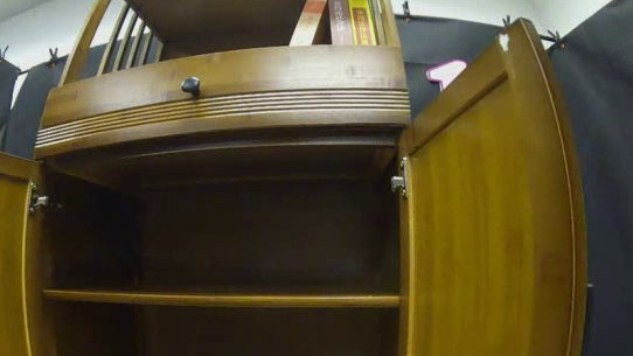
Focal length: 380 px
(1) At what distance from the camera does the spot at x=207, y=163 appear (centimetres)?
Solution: 62.5 centimetres
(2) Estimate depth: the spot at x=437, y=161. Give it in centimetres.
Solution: 36.0 centimetres
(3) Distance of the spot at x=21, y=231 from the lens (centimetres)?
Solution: 44.8 centimetres
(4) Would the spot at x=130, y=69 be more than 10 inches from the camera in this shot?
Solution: Yes
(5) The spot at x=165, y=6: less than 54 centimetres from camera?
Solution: No
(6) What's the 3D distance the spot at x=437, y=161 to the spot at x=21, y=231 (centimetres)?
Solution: 58.8 centimetres
